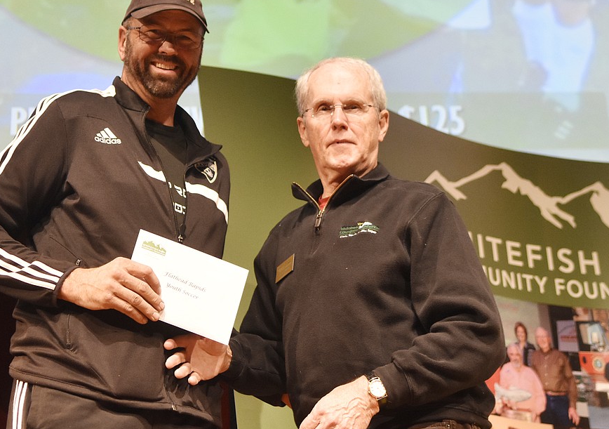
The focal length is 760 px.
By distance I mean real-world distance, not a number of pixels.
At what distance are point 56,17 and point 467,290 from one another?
1973 millimetres

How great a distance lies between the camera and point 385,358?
5.05 feet

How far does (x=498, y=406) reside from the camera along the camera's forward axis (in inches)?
96.9

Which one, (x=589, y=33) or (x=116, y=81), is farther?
(x=589, y=33)

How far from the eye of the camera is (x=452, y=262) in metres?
1.54

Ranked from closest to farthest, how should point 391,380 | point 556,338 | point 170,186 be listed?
1. point 391,380
2. point 170,186
3. point 556,338

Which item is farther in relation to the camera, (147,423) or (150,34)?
(150,34)

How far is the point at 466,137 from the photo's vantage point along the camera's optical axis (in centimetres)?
279

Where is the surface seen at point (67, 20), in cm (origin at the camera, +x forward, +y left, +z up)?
(279, 86, 71)

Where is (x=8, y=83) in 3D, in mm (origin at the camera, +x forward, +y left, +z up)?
(2708, 1048, 464)

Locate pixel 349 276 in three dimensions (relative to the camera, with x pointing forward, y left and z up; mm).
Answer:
(1613, -94, -131)

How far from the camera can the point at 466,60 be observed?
291 cm

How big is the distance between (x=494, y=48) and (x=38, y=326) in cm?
208

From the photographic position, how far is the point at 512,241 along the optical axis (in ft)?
8.72

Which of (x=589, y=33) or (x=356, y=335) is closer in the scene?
(x=356, y=335)

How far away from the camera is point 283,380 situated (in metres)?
1.82

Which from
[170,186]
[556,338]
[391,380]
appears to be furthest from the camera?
[556,338]

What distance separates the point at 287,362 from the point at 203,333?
232 millimetres

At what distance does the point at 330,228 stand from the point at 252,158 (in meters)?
0.87

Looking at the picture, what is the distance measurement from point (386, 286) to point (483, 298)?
0.21 meters

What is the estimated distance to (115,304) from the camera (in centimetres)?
148

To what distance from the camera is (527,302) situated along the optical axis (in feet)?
8.55

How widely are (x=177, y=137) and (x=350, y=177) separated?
0.45 meters
